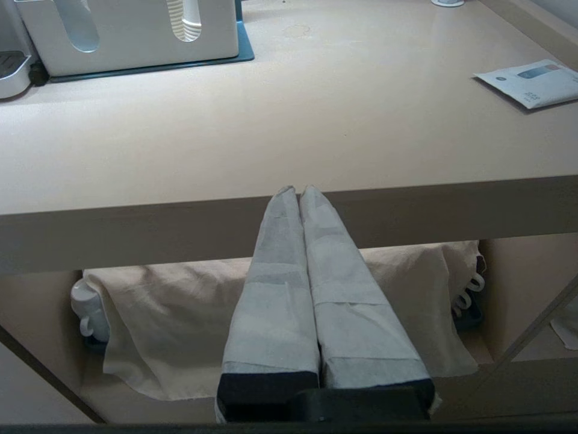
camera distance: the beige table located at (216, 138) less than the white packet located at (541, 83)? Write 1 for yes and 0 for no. 1
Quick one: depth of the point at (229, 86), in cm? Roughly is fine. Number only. 52
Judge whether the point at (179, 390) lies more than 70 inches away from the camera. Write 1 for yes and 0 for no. 0
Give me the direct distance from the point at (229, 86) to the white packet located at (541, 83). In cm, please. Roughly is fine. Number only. 40
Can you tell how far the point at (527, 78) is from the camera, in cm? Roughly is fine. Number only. 52
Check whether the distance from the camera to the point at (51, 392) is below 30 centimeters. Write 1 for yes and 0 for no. 0
